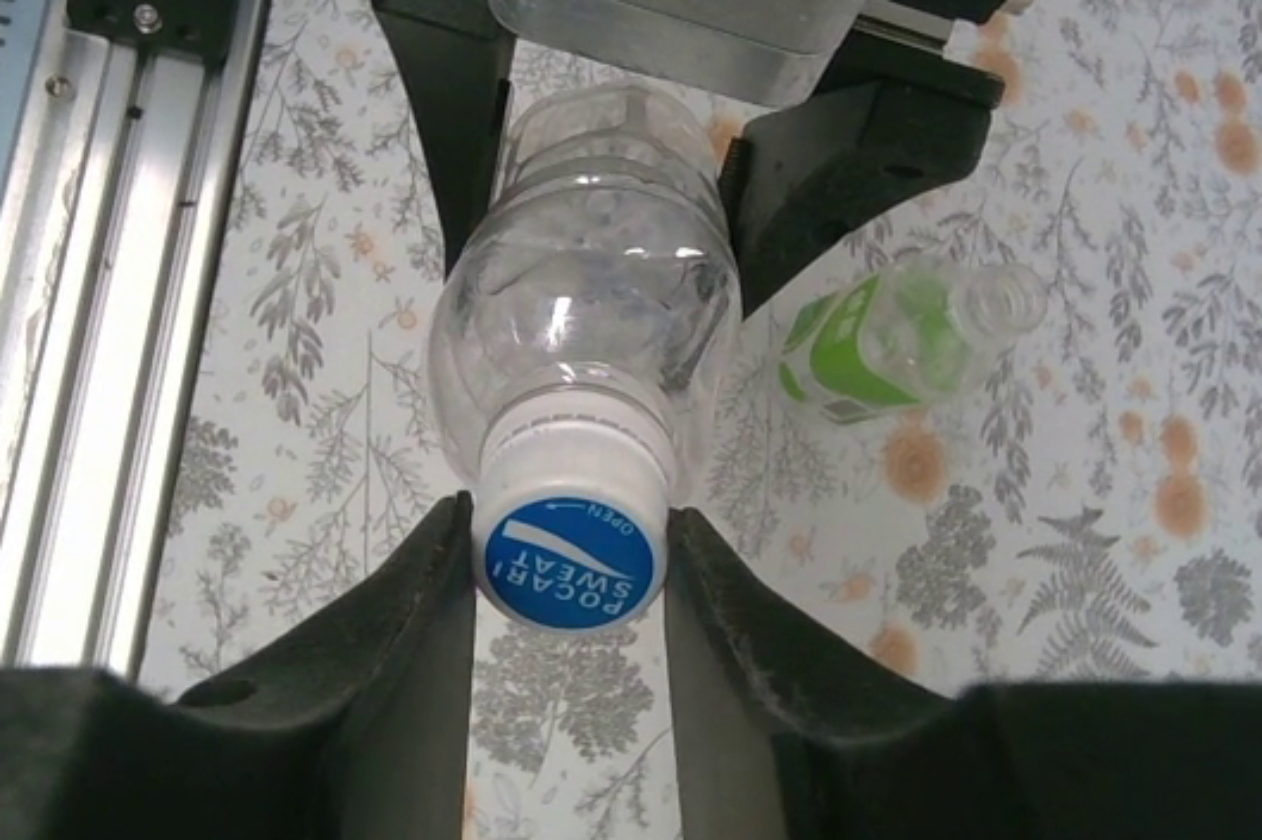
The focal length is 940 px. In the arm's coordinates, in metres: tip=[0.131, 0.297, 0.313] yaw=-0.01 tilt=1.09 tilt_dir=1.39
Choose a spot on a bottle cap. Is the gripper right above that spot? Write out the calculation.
Bottle cap: pixel (563, 555)
Where the gripper would land: (574, 525)
Gap right in the picture ~ -0.005 m
Gap up in the picture ~ -0.005 m
Picture right, in the arm's axes = (cos(yaw), sin(yaw)) = (cos(-0.01), sin(-0.01)) = (1.000, -0.010)
Picture up, in the arm's axes = (-sin(yaw), cos(yaw)) = (0.010, 1.000)
Move = gap right * picture right + gap up * picture up = -0.005 * (1.000, -0.010) + (-0.005) * (0.010, 1.000) = (-0.005, -0.005) m
Goal = tip + move = (0.131, 0.297) + (-0.005, -0.005) = (0.126, 0.292) m
Distance to move = sqrt((-0.005)**2 + (-0.005)**2) = 0.007 m
Lined up (within 0.02 m)? 0.007 < 0.02, so yes
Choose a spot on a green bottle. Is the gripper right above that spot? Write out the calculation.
Green bottle: pixel (867, 343)
Where the gripper would land: (574, 525)
Gap right in the picture ~ 0.196 m
Gap up in the picture ~ 0.098 m
Picture right, in the arm's axes = (cos(yaw), sin(yaw)) = (cos(-0.01), sin(-0.01)) = (1.000, -0.010)
Picture up, in the arm's axes = (-sin(yaw), cos(yaw)) = (0.010, 1.000)
Move = gap right * picture right + gap up * picture up = 0.196 * (1.000, -0.010) + 0.098 * (0.010, 1.000) = (0.197, 0.096) m
Goal = tip + move = (0.131, 0.297) + (0.197, 0.096) = (0.328, 0.393) m
Distance to move = sqrt(0.197**2 + 0.096**2) = 0.219 m
Lined up (within 0.02 m)? 0.219 >= 0.02, so no
